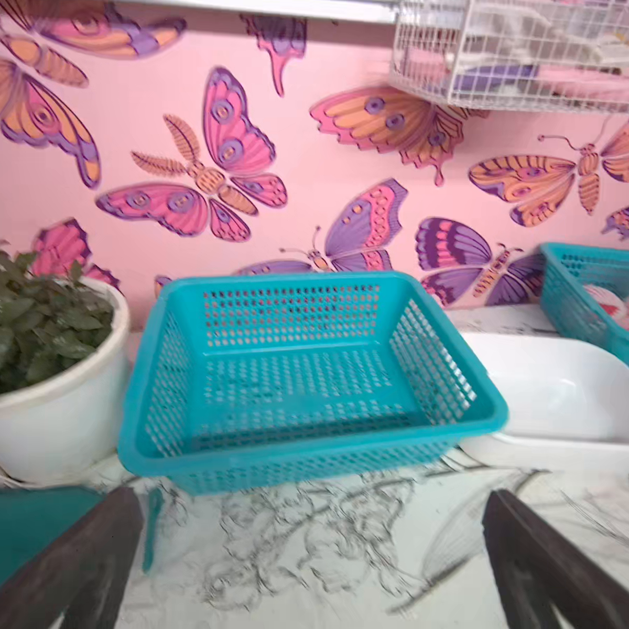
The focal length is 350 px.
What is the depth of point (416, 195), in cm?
53.4
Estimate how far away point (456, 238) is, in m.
0.586
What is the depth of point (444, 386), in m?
0.414
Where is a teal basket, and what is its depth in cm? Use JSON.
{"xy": [304, 376], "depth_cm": 48.3}
